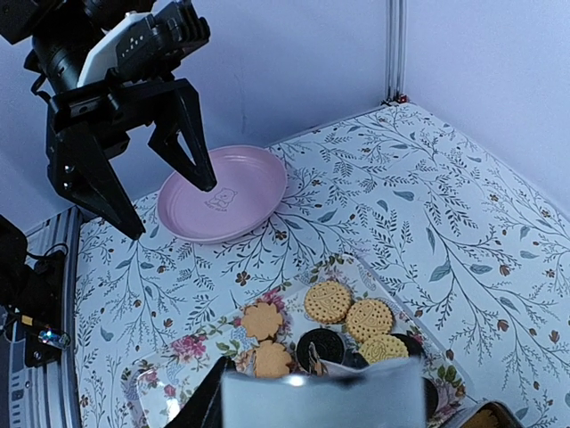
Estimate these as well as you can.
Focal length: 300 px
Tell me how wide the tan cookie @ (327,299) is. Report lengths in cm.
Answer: 4.7 centimeters
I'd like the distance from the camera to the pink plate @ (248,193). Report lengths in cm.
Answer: 44.3 centimeters
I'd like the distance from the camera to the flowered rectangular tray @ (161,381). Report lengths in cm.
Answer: 26.8 centimeters
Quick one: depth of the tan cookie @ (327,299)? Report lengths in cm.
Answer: 30.3 centimeters
